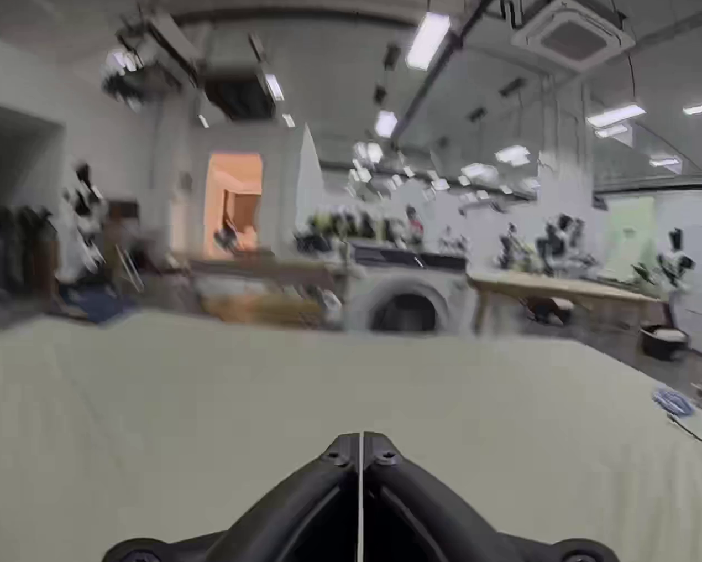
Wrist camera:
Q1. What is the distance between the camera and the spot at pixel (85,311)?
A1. 0.76 metres

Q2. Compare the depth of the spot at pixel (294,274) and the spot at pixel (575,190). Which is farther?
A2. the spot at pixel (575,190)

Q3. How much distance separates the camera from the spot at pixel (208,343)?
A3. 0.79 metres

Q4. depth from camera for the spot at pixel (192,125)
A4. 5.46 metres

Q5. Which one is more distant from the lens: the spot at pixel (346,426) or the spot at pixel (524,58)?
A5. the spot at pixel (524,58)

